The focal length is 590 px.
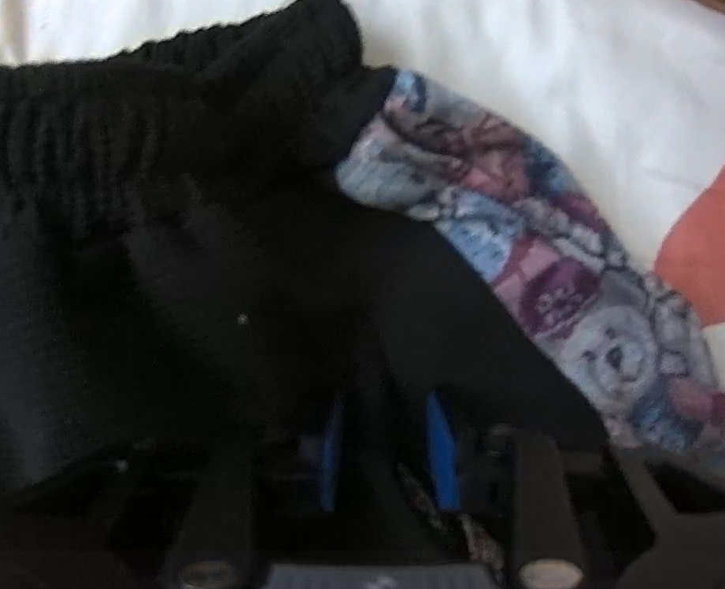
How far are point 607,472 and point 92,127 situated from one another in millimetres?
135

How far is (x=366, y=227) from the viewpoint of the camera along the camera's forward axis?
15.5 cm

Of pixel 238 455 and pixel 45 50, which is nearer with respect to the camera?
pixel 238 455

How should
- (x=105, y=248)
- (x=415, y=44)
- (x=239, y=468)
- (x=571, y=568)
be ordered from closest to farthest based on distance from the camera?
1. (x=571, y=568)
2. (x=239, y=468)
3. (x=105, y=248)
4. (x=415, y=44)

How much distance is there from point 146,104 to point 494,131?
0.10m

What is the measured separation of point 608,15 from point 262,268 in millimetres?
160

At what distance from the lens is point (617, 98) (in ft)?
0.62

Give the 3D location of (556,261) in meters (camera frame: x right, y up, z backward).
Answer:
(0.053, 0.009, -0.153)

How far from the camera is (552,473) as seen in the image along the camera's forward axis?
0.08 metres

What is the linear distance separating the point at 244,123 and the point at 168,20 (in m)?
0.08

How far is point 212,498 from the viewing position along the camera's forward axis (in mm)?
78

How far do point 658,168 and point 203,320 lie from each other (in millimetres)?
163

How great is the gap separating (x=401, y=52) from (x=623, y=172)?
0.09 metres

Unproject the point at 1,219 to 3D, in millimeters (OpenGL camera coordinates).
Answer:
(-94, 18, -131)

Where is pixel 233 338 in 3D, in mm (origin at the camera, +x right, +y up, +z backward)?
(-32, -11, -144)

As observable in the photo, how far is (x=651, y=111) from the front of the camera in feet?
0.62

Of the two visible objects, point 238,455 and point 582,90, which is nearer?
point 238,455

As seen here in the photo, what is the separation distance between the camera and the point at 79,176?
13.3cm

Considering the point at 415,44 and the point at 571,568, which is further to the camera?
the point at 415,44

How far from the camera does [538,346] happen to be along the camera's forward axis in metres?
0.15

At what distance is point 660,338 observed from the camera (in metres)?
0.16

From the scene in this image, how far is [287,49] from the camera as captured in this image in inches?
5.74

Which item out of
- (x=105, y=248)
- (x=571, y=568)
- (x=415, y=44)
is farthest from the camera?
(x=415, y=44)
